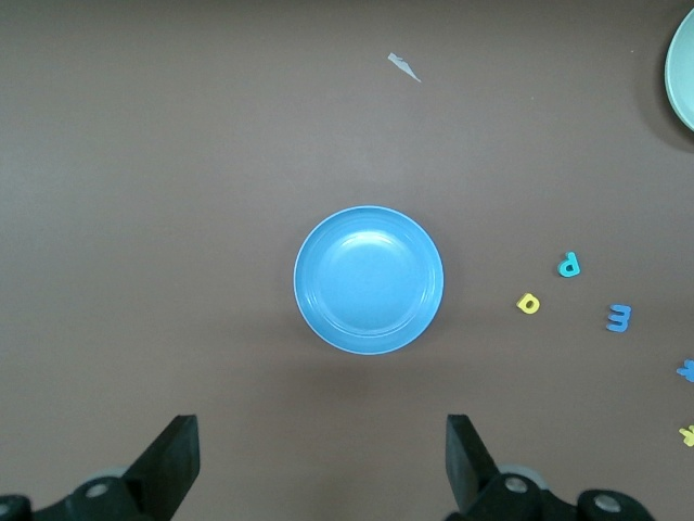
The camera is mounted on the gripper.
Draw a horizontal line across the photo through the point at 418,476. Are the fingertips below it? No.
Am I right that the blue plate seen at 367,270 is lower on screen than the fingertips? No.
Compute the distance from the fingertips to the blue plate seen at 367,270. Roughly 412 mm.
